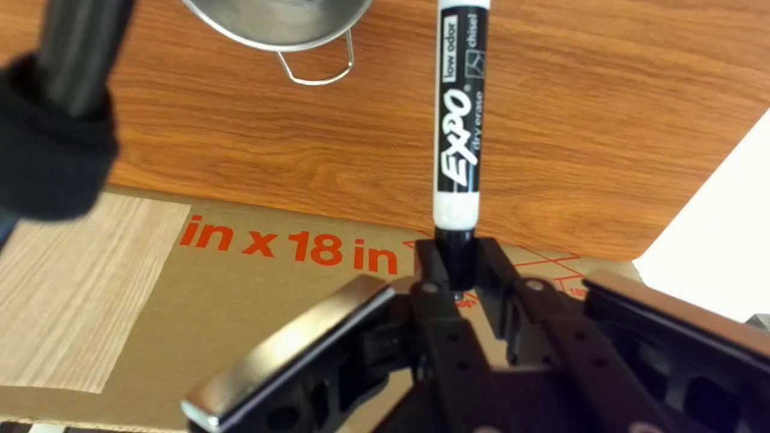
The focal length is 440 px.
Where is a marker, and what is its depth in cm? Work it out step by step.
Location: (464, 161)
Endpoints: (434, 142), (480, 145)
Span in pixels = √((480 - 434)² + (145 - 142)²) = 46 px
Physical span ≈ 1.6 cm
Distance from the camera = focal length · physical span / span in pixels = 440 · 1.6 / 46 = 15.3 cm
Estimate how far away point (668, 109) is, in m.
0.286
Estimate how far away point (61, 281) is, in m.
0.270
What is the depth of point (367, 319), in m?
0.112
